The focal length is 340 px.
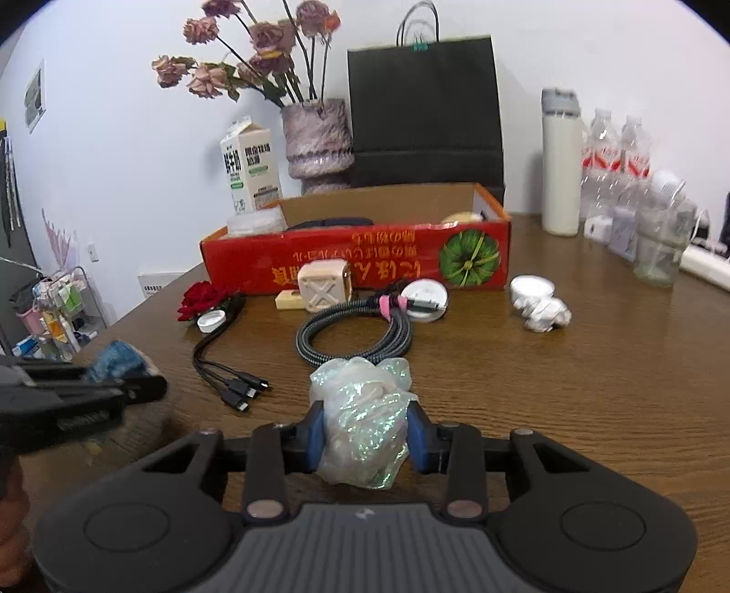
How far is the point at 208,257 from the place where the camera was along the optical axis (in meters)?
0.343

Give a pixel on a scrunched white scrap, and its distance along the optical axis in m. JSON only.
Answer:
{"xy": [545, 313], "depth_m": 0.233}

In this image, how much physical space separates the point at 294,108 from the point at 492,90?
333 mm

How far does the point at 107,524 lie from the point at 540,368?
0.239 m

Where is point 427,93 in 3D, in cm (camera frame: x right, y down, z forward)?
(9.4, -37.1, 43.7)

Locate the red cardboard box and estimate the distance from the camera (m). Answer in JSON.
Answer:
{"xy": [356, 265], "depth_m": 0.320}

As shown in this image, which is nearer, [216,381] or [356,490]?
[356,490]

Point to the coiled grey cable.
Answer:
(356, 338)

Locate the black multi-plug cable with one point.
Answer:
[239, 386]

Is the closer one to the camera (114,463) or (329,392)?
(329,392)

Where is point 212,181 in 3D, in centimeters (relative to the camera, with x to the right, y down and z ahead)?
(-41.1, -38.9, 77.2)

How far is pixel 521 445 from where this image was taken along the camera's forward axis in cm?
8.0

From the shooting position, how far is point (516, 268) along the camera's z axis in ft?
1.166

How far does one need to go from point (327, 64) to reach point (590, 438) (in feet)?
2.380

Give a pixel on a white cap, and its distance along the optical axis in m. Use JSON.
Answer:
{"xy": [212, 319], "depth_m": 0.308}

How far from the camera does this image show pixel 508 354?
0.230m

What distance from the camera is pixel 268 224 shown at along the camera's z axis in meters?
0.348

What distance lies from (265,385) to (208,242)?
0.201 m

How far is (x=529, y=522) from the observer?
0.049m

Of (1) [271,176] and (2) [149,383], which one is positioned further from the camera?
(1) [271,176]

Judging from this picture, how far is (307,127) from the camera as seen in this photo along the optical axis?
1.673 ft

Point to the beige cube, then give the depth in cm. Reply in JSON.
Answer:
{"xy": [324, 285], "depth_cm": 29.8}

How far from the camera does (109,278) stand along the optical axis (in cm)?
117.5
